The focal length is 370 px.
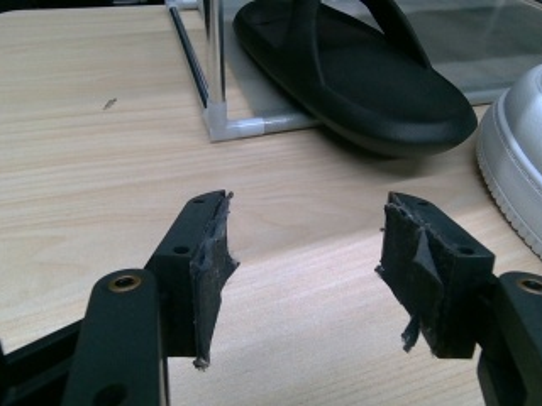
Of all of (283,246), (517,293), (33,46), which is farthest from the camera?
(33,46)

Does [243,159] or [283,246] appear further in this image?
[243,159]

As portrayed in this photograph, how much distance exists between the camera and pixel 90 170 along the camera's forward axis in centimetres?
21.3

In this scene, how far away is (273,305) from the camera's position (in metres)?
0.16

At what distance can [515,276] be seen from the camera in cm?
6.9

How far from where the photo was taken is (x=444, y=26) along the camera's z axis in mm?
417

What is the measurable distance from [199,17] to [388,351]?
0.38 meters

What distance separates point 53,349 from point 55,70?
0.995 ft

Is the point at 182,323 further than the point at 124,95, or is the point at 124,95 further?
the point at 124,95

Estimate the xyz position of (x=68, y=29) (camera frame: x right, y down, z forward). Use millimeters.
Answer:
(-198, -170, 360)

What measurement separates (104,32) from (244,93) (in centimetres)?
18.2

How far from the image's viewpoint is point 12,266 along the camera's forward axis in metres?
0.16

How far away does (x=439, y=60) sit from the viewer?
0.34 meters

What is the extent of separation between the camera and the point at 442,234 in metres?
0.08

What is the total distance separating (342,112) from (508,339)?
0.544ft

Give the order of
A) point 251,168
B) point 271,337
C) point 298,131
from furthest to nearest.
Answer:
point 298,131
point 251,168
point 271,337

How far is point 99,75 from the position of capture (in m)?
0.30

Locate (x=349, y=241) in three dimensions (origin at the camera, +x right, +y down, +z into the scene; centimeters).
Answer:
(4.0, 1.9, 18.4)

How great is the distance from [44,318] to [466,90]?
32.4 centimetres

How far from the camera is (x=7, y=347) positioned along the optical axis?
0.444ft

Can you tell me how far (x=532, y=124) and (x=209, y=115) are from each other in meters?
0.18

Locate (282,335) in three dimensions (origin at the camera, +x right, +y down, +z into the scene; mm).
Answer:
(4, 53, 147)
